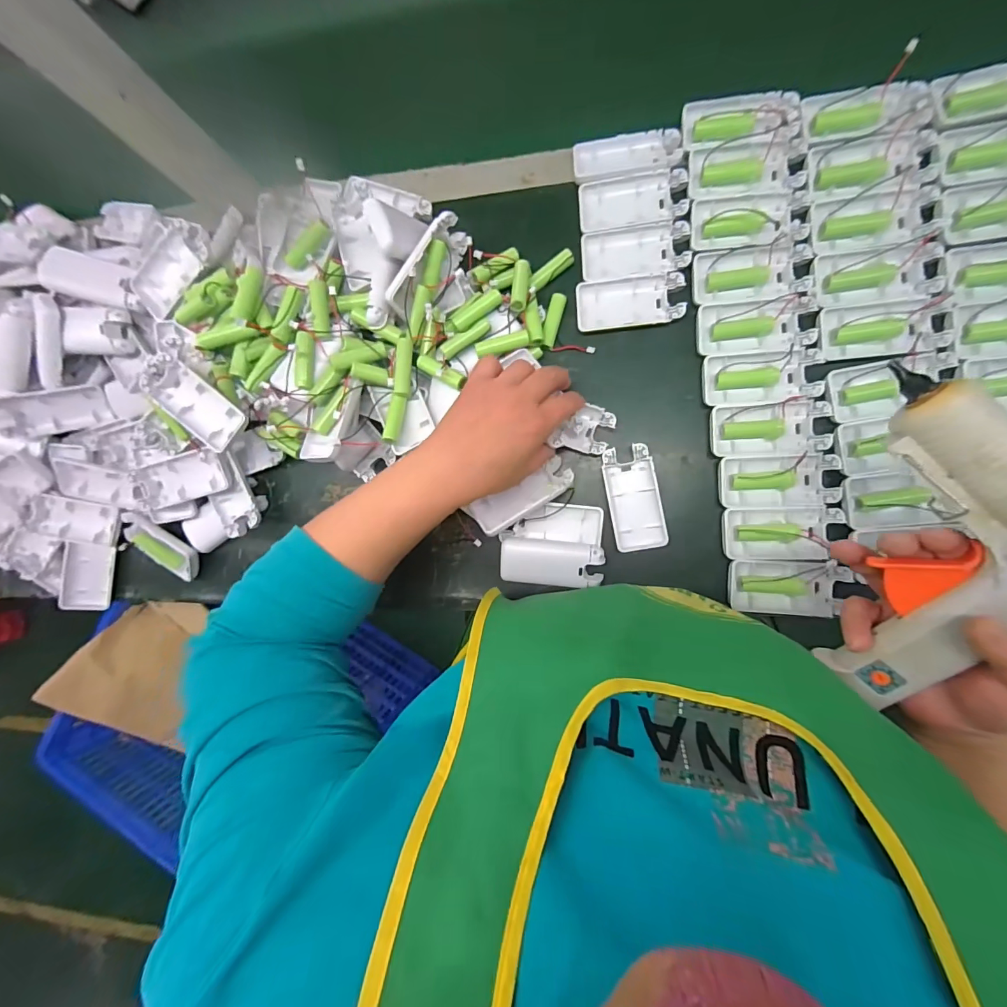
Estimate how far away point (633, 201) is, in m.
0.384
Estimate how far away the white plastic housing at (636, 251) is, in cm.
38.5
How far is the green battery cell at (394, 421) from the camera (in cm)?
39.0
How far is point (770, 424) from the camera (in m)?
0.363
